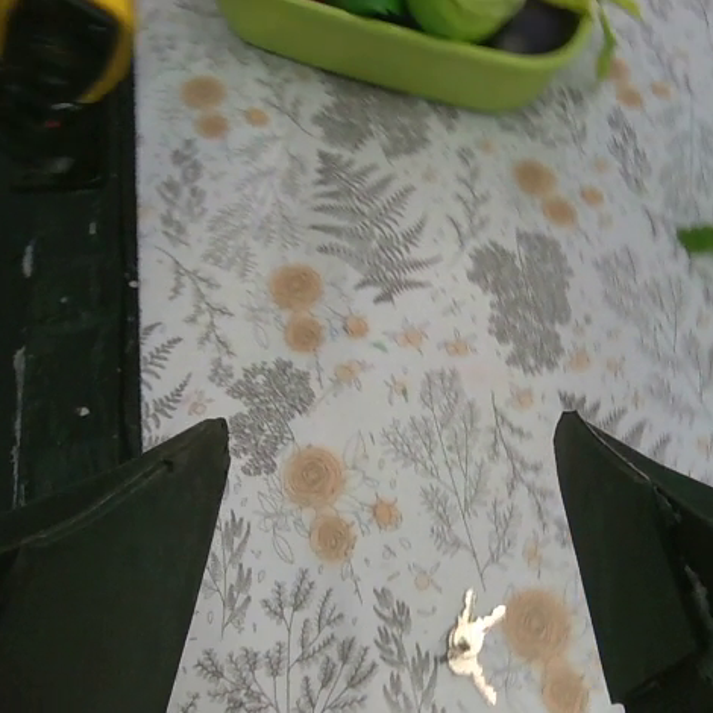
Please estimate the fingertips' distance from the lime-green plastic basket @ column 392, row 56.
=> 17.4in
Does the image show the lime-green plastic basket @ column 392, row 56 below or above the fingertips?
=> above
